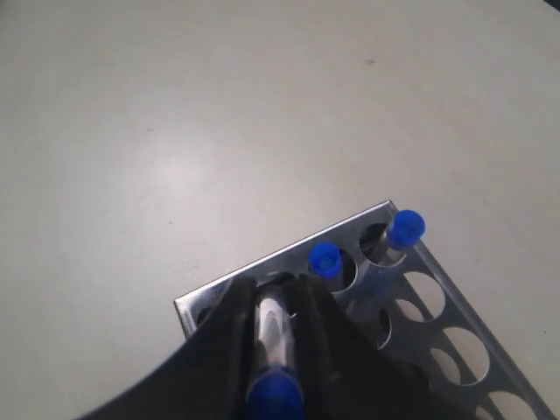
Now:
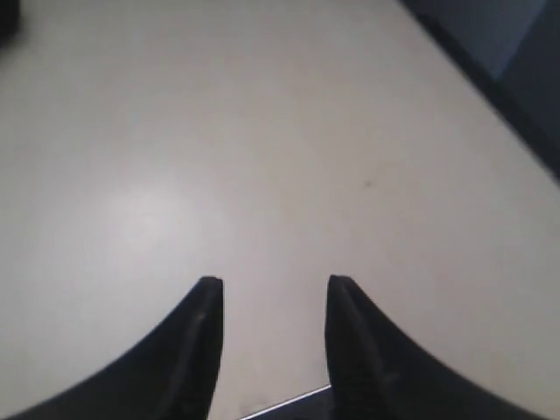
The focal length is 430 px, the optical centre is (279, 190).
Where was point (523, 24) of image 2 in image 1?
out of view
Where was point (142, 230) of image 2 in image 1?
[151, 147]
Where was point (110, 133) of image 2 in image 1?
[105, 65]
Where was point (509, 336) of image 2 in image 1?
[540, 180]
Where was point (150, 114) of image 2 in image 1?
[141, 40]
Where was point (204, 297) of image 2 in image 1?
on the gripper
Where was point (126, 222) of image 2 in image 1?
[135, 143]
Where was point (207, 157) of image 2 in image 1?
[204, 69]
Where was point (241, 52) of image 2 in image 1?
out of view
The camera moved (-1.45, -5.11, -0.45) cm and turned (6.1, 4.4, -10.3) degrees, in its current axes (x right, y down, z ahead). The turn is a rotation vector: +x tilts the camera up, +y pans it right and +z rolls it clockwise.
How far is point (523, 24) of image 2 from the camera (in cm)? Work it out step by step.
In image 1: out of view, so can't triangulate
Estimated depth ≈ 89.1 cm
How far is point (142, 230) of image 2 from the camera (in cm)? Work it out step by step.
In image 1: (151, 147)
Lens distortion: small
Without the rotation = (151, 147) rotated by (-6.1, -4.4, 10.3) degrees = (121, 167)
Shift in y = 167 - 230 = -63 px
Pixels from centre = 167 - 190 = -23 px
Depth = (focal length * move down - pixels from centre * move ahead) / shift = (430 * (-5.11) - (-23) * (-0.45)) / (-63) = (-2197.3 - 10.35) / (-63) = -2207.65 / (-63) = 35.0 cm
